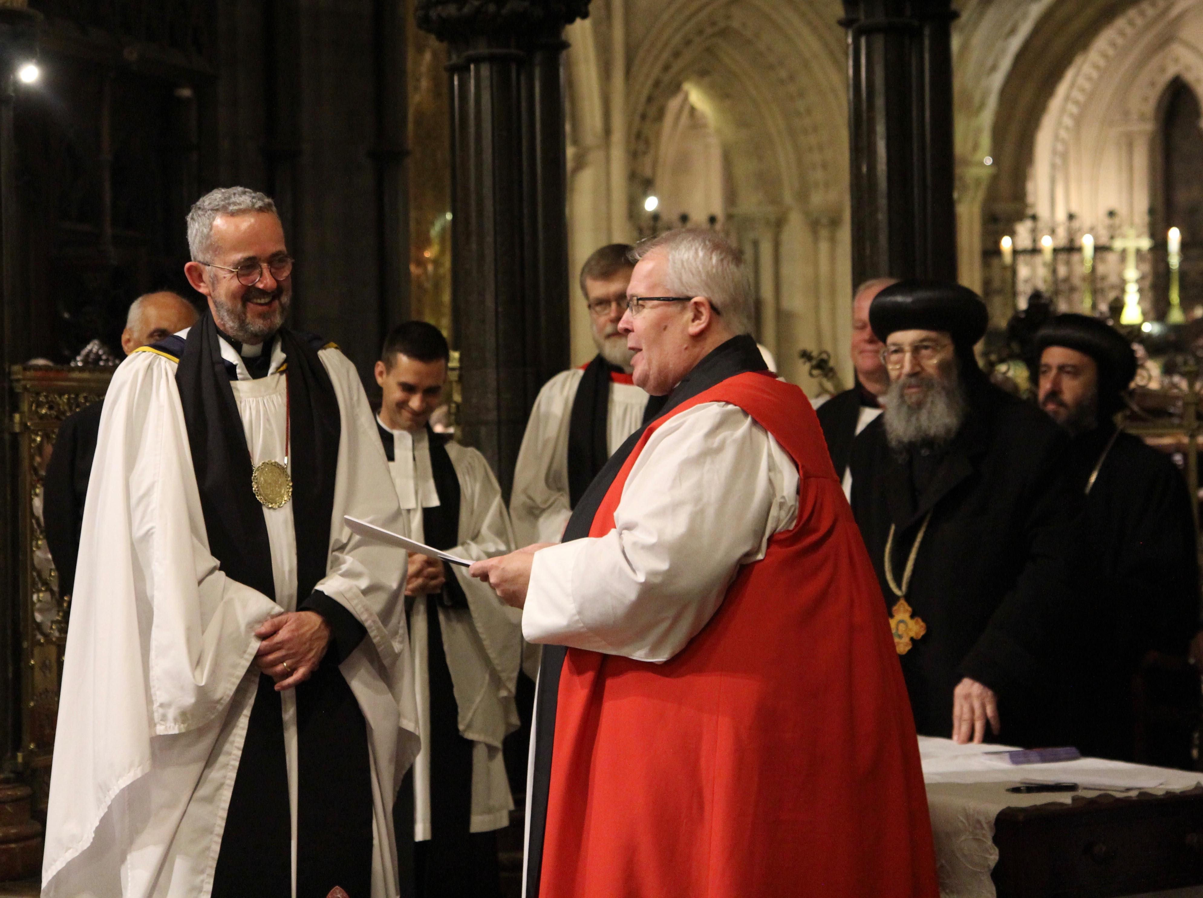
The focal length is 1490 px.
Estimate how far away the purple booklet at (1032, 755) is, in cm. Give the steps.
Edge pixels: (987, 755), (1077, 749)
Physical size ≈ 18.9 cm
Size in the image = √((1077 - 987)² + (755 - 749)²) = 90 px
Depth = focal length × physical size / size in the image = 1490 × 18.9 / 90 = 312.9 cm
